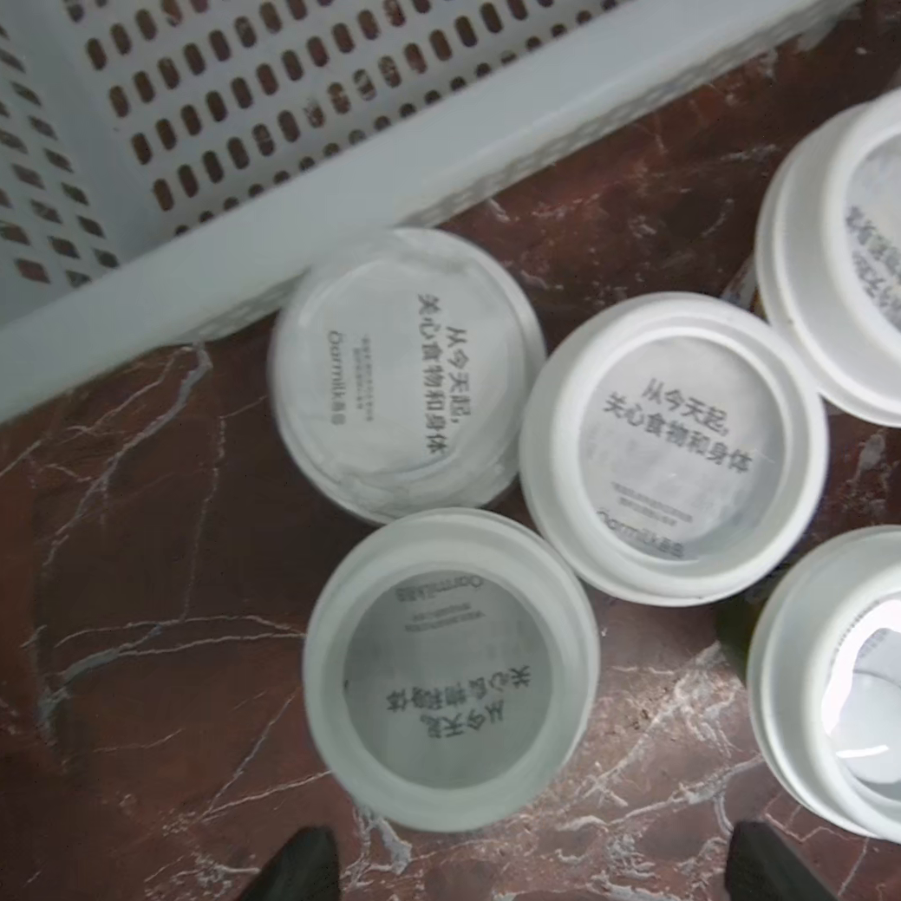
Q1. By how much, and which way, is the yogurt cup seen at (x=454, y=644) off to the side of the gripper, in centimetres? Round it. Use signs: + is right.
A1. -2

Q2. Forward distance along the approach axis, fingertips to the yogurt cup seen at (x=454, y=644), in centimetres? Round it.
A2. 5

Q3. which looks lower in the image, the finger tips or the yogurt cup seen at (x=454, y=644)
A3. the finger tips

